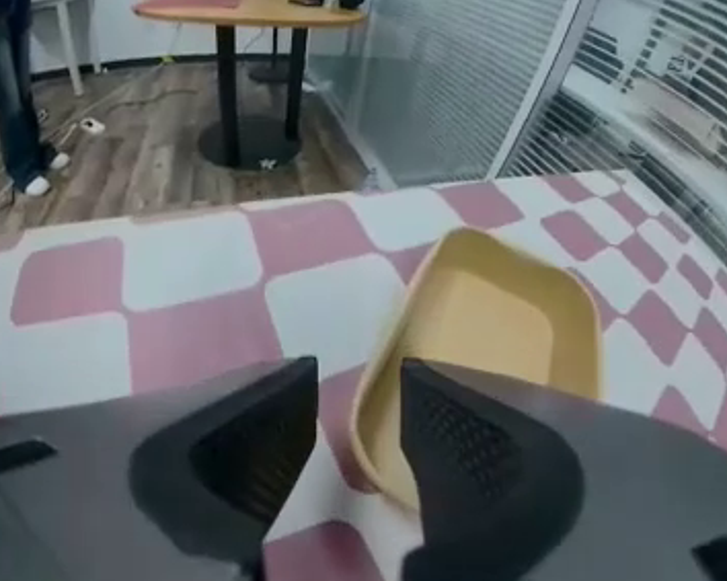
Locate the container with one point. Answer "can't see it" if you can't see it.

504,317

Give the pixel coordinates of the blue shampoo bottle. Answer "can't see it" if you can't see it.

can't see it

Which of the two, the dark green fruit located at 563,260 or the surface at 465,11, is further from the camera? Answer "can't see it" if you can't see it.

can't see it

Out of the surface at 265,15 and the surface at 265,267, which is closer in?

The surface at 265,267.

